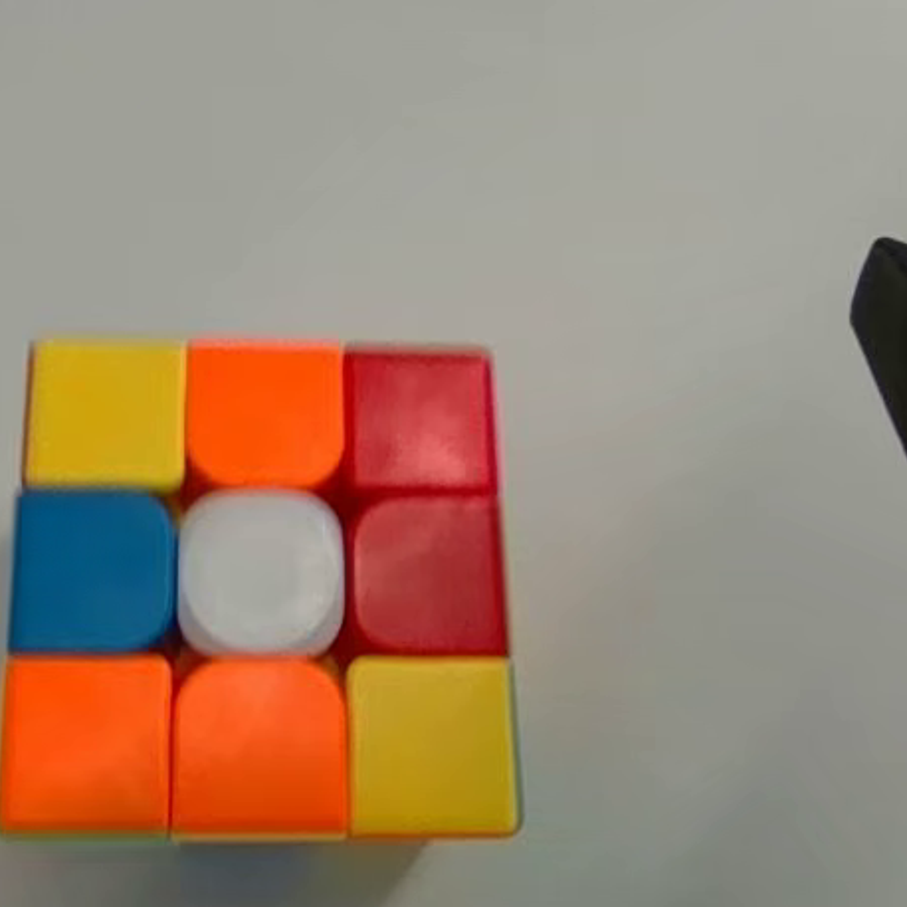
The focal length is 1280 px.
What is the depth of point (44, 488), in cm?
15.1
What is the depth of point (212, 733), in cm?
14.1
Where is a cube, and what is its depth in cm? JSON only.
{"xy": [254, 589], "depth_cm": 14.7}
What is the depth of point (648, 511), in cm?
21.4
